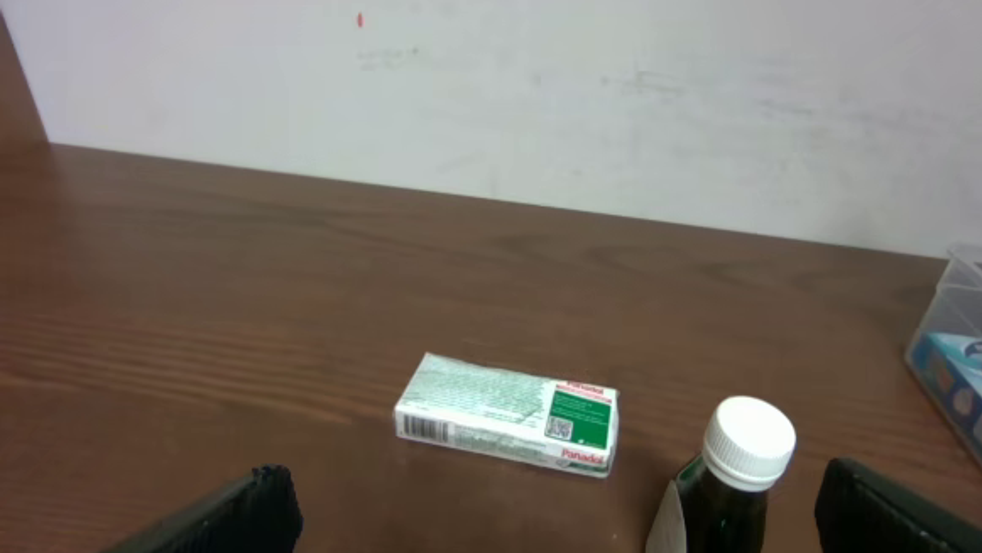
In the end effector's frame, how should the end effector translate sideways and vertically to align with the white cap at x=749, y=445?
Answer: 7.2 cm right, 6.0 cm down.
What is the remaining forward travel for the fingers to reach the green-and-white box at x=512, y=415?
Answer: 17.3 cm.
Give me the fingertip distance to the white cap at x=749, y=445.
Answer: 12.3 cm.
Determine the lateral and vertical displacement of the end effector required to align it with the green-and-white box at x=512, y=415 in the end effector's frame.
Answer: 1.8 cm left, 12.1 cm down.
